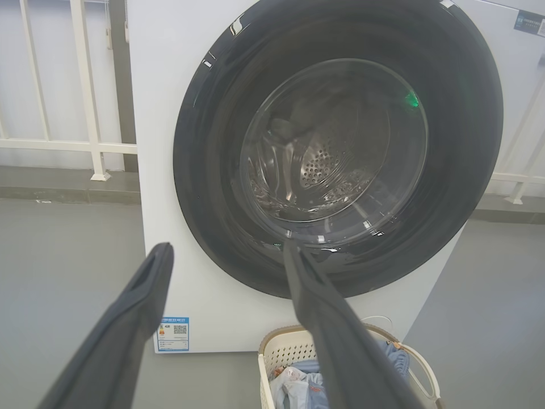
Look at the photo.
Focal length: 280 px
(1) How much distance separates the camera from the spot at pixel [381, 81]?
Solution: about 0.396 metres
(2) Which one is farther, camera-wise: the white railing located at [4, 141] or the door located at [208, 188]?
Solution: the white railing
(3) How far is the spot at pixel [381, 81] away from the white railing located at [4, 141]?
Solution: about 1.282 metres
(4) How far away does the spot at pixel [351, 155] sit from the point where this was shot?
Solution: about 0.477 metres
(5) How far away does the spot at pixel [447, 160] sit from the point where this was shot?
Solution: about 0.443 metres
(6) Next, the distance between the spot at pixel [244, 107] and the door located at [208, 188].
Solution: about 0.121 metres
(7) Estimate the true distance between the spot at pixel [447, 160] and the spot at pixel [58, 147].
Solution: about 1.229 metres
